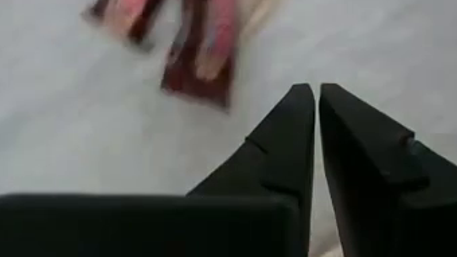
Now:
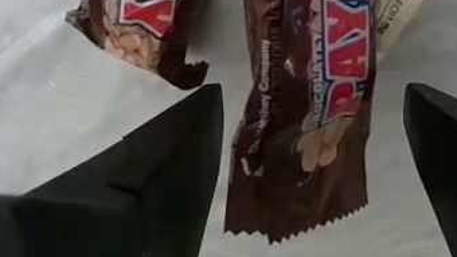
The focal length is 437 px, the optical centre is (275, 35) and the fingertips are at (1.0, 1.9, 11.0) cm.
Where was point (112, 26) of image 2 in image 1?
[109, 13]
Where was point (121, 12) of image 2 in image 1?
[116, 6]
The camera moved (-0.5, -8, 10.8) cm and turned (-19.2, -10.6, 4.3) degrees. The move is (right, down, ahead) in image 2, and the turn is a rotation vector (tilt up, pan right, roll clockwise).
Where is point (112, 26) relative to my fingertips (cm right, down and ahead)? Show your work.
In image 1: (109, 13)
Lens distortion: small
Without the rotation = (109, 13) rotated by (19.2, 10.6, -4.3) degrees = (182, -127)
Disparity in y = -127 - 26 = -153 px
Pixels from centre = -127 - 35 = -162 px
Depth = (focal length * move down - pixels from centre * move ahead) / disparity = (437 * (-8) - (-162) * 10.8) / (-153) = (-3496 - (-1749.6)) / (-153) = -1746.4 / (-153) = 11.4 cm
Right of the camera = (x - centre x) * depth / focal length = (112 - 275) * 11.4 / 437 = -4.3 cm
Down from the camera = (y - centre y) * depth / focal length = (26 - 35) * 11.4 / 437 = -0.2 cm
From the fingertips = (right, down, depth) - fingertips = (-4.3, -0.2, 11.4) - (1.0, 1.9, 11.0) = (-5.3, -2.1, 0.4) cm
Would the fingertips close on that exact spot? no
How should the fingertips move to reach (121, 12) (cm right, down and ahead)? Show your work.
In image 1: (116, 6)
Lens distortion: small
Without the rotation = (116, 6) rotated by (19.2, 10.6, -4.3) degrees = (187, -135)
Disparity in y = -135 - 12 = -147 px
Pixels from centre = -135 - 35 = -170 px
Depth = (focal length * move down - pixels from centre * move ahead) / disparity = (437 * (-8) - (-170) * 10.8) / (-147) = (-3496 - (-1836)) / (-147) = -1660 / (-147) = 11.3 cm
Right of the camera = (x - centre x) * depth / focal length = (121 - 275) * 11.3 / 437 = -4.0 cm
Down from the camera = (y - centre y) * depth / focal length = (12 - 35) * 11.3 / 437 = -0.6 cm
From the fingertips = (right, down, depth) - fingertips = (-4.0, -0.6, 11.3) - (1.0, 1.9, 11.0) = (-5.0, -2.5, 0.3) cm
Would the fingertips close on that exact spot? no
